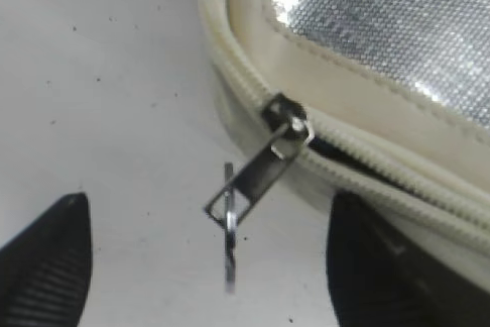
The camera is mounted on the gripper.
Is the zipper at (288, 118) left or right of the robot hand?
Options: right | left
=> right
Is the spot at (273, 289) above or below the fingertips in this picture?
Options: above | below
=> below
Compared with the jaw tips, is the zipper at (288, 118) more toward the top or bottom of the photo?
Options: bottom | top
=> top
